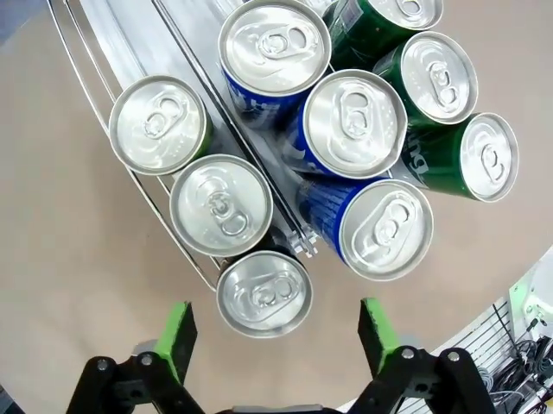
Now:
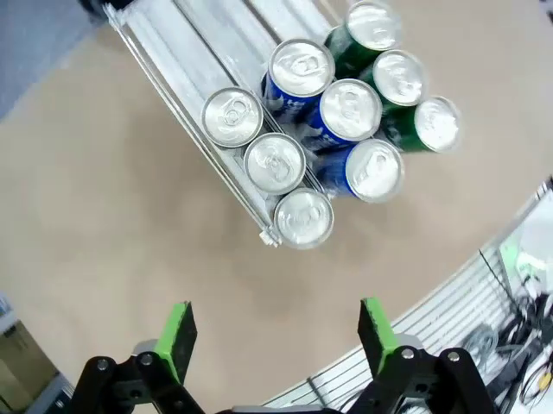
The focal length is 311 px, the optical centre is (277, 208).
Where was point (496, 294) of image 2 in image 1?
[497, 337]
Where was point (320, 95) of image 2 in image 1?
[305, 93]
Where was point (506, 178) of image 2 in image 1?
[533, 216]
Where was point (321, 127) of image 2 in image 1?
[304, 149]
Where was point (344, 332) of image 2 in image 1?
[321, 395]
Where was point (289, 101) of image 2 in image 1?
[253, 102]
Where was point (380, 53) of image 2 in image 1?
[410, 34]
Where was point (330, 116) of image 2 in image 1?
[320, 132]
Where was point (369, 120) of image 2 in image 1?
[386, 142]
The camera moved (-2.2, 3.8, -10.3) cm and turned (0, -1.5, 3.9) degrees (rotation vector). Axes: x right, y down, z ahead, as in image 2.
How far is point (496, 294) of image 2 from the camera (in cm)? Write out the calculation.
Same point in image 1: (497, 337)
Lens distortion: too large to triangulate
Depth: about 60.0 cm
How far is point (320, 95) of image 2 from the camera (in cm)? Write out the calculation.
Same point in image 1: (305, 93)
Lens distortion: too large to triangulate
Depth: about 24.2 cm
